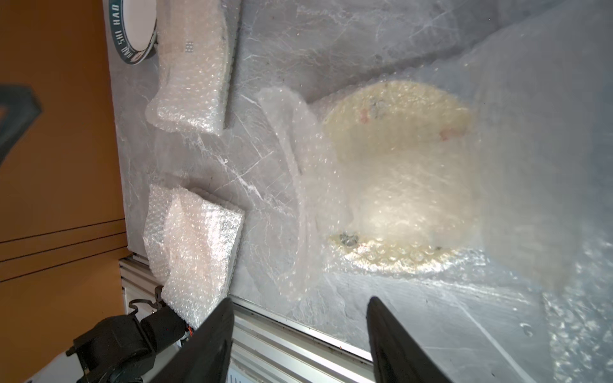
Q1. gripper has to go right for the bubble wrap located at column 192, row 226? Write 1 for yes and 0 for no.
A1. 0

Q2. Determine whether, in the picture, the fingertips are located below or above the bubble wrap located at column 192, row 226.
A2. Below

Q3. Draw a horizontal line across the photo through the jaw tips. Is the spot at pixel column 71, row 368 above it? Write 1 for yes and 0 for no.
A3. 0

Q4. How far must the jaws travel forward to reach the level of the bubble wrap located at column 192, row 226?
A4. About 20.3 centimetres

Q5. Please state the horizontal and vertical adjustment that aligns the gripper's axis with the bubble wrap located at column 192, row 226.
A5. Left by 16.5 centimetres; down by 10.6 centimetres

